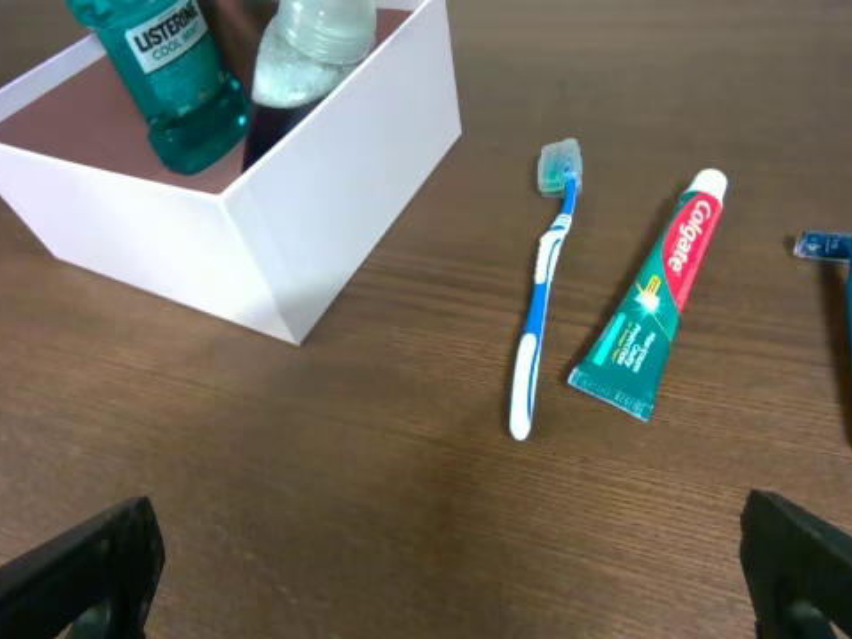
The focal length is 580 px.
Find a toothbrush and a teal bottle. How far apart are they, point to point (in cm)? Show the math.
Toothbrush: pixel (561, 162), depth ≈ 32.6 cm
Teal bottle: pixel (160, 45), depth ≈ 33.5 cm
Gap in the image plane ≈ 24.3 cm
Depth gap = 33.5 − 32.6 = 0.9 cm
Total distance = √(gap in the image plane² + depth gap²) = √(24.3² + 0.9²) = 24.3 cm
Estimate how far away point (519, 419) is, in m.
0.229
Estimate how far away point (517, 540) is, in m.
0.209
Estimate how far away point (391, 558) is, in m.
0.211
